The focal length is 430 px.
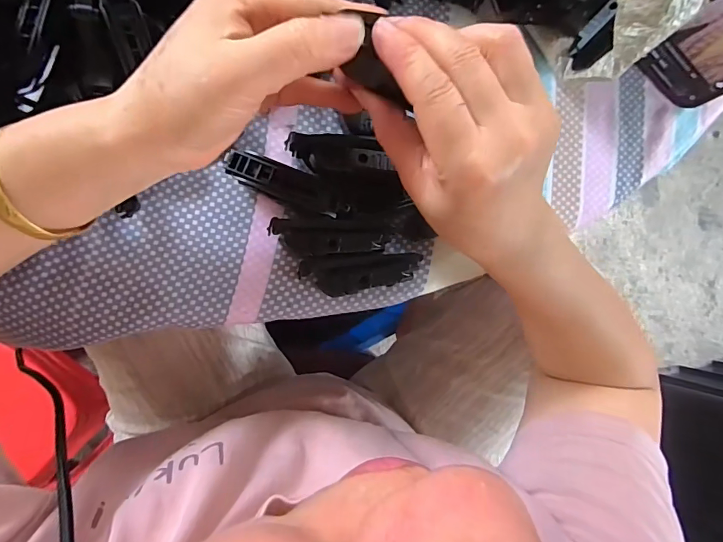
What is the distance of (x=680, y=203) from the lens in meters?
1.31

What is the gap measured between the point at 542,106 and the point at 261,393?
1.228ft

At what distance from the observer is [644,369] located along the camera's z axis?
0.32 metres

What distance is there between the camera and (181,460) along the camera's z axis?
269mm

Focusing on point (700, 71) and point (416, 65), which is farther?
point (700, 71)

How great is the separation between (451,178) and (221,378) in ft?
1.03

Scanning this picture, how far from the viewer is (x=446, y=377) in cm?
44.4

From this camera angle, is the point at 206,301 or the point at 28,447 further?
the point at 28,447

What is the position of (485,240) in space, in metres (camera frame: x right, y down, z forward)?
(0.063, -0.015, 0.220)

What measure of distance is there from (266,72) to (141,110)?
0.172 feet

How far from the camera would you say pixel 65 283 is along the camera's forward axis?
0.26 meters

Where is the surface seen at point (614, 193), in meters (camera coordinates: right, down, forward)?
(0.196, -0.060, 0.336)

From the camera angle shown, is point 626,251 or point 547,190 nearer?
point 547,190

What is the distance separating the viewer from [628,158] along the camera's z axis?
33.8cm

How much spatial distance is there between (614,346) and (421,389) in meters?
0.21

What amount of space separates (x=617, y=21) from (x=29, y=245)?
1.189ft

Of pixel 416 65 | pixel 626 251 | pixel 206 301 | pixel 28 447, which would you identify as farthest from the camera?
pixel 626 251

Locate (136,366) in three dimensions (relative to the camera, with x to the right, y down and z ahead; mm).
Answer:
(-188, 80, 363)

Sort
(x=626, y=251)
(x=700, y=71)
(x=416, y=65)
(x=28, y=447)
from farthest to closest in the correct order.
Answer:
(x=626, y=251) > (x=28, y=447) > (x=700, y=71) > (x=416, y=65)

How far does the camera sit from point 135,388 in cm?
37.6

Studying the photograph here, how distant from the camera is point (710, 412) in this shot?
1019 millimetres

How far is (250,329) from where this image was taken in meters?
0.45

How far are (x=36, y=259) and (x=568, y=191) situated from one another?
36.0 centimetres
